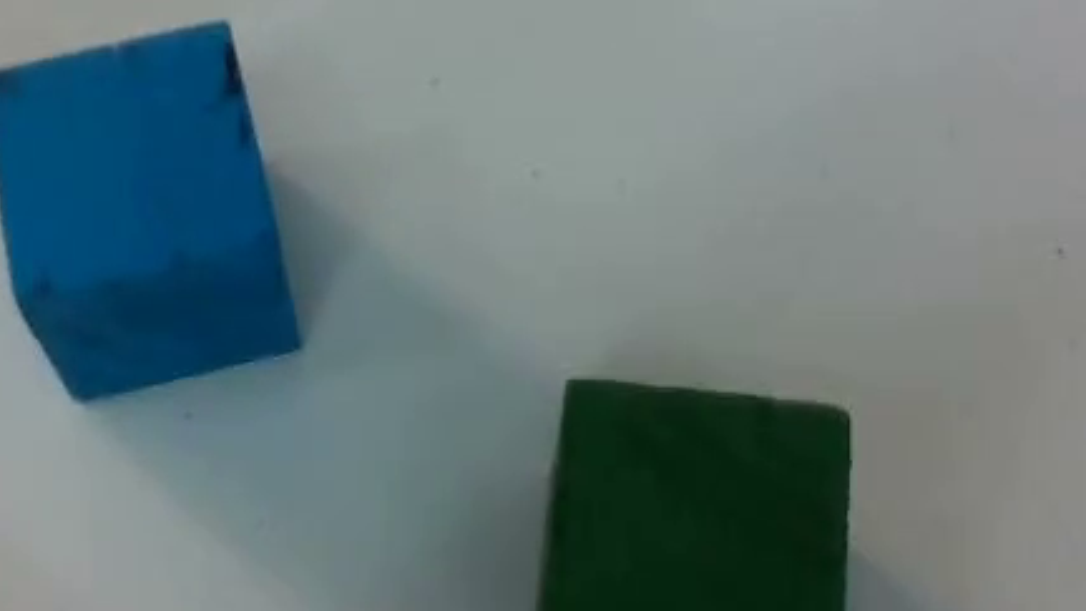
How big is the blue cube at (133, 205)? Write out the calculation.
True span ~ 6.5 cm
Edge pixels: (98, 49), (173, 380)
Span in the image = sqrt((173 - 98)**2 + (380 - 49)**2) = 339 px
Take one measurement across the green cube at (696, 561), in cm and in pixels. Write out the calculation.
True span ~ 4.8 cm
Edge pixels: (543, 545), (845, 578)
Span in the image = sqrt((845 - 543)**2 + (578 - 545)**2) = 304 px
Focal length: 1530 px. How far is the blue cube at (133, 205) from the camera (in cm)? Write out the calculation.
Depth = focal length * true span / span in the image = 1530 * 6.5 / 339 = 29.3 cm
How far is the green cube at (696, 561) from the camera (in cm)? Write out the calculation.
Depth = focal length * true span / span in the image = 1530 * 4.8 / 304 = 24.2 cm
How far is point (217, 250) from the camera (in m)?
0.269
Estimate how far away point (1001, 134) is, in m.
0.331
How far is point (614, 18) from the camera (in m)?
0.345
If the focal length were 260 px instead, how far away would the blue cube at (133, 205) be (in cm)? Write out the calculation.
Depth = focal length * true span / span in the image = 260 * 6.5 / 339 = 5.0 cm
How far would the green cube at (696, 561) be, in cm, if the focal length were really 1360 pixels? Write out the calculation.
Depth = focal length * true span / span in the image = 1360 * 4.8 / 304 = 21.5 cm
